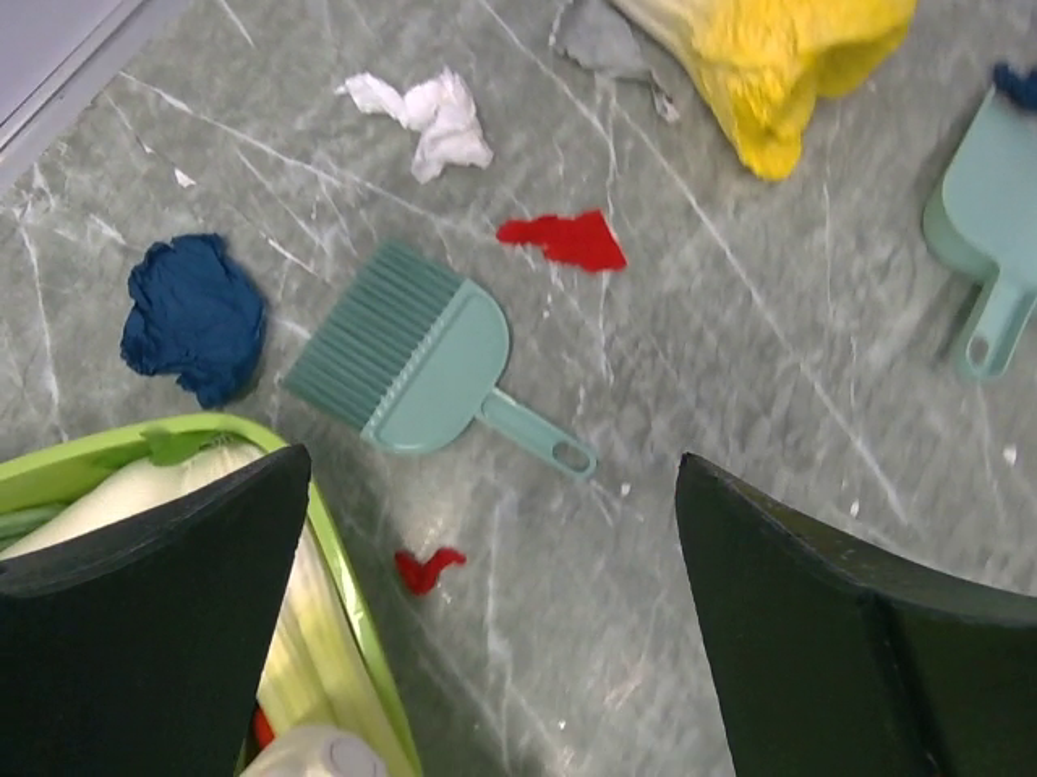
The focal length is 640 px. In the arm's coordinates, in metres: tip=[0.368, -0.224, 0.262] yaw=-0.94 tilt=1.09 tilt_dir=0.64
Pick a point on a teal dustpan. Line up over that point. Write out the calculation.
Teal dustpan: pixel (981, 211)
Where the gripper would land: (510, 506)
Gap right in the picture ≈ 0.293 m
Gap up in the picture ≈ 0.186 m
Picture right, in the arm's axes = (cos(yaw), sin(yaw)) = (cos(-0.94), sin(-0.94)) = (0.590, -0.808)
Picture up, in the arm's axes = (-sin(yaw), cos(yaw)) = (0.808, 0.590)
Move = gap right × picture right + gap up × picture up = 0.293 × (0.590, -0.808) + 0.186 × (0.808, 0.590) = (0.323, -0.127) m
New position = tip + move = (0.368, -0.224) + (0.323, -0.127) = (0.691, -0.351) m
Length of the move = √(0.323² + (-0.127)²) = 0.347 m
Lined up to begin with (within 0.02 m)? 0.347 ≥ 0.02, so no
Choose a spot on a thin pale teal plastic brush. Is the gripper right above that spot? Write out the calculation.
Thin pale teal plastic brush: pixel (405, 363)
Where the gripper would land: (510, 506)
Gap right in the picture ≈ -0.068 m
Gap up in the picture ≈ 0.087 m
Picture right, in the arm's axes = (cos(yaw), sin(yaw)) = (cos(-0.94), sin(-0.94)) = (0.590, -0.808)
Picture up, in the arm's axes = (-sin(yaw), cos(yaw)) = (0.808, 0.590)
Move = gap right × picture right + gap up × picture up = -0.068 × (0.590, -0.808) + 0.087 × (0.808, 0.590) = (0.030, 0.106) m
New position = tip + move = (0.368, -0.224) + (0.030, 0.106) = (0.398, -0.118) m
Length of the move = √(0.030² + 0.106²) = 0.110 m
Lined up (within 0.02 m)? 0.110 ≥ 0.02, so no
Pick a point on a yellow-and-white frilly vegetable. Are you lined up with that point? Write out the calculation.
Yellow-and-white frilly vegetable: pixel (762, 60)
Where the gripper would land: (510, 506)
Gap right in the picture ≈ 0.138 m
Gap up in the picture ≈ 0.243 m
Picture right, in the arm's axes = (cos(yaw), sin(yaw)) = (cos(-0.94), sin(-0.94)) = (0.590, -0.808)
Picture up, in the arm's axes = (-sin(yaw), cos(yaw)) = (0.808, 0.590)
Move = gap right × picture right + gap up × picture up = 0.138 × (0.590, -0.808) + 0.243 × (0.808, 0.590) = (0.278, 0.032) m
New position = tip + move = (0.368, -0.224) + (0.278, 0.032) = (0.646, -0.192) m
Length of the move = √(0.278² + 0.032²) = 0.280 m
Lined up (within 0.02 m)? 0.280 ≥ 0.02, so no
